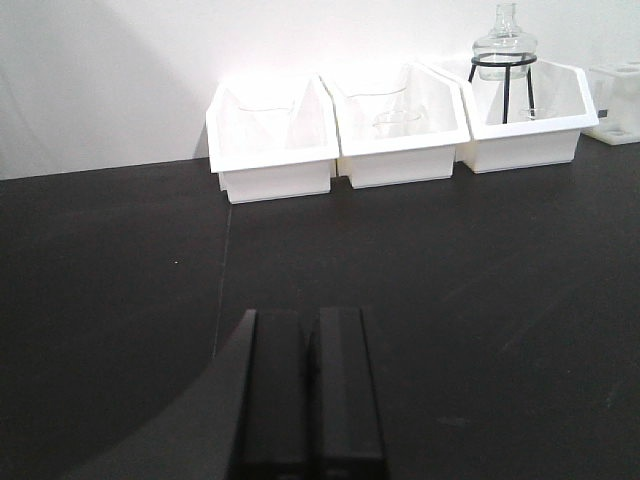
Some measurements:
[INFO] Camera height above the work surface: 25.0 cm
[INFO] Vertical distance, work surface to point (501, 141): 4.4 cm
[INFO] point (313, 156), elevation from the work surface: 5.7 cm
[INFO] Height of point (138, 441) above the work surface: 19.4 cm
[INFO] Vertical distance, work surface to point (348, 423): 18.6 cm
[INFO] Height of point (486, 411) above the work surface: 0.0 cm
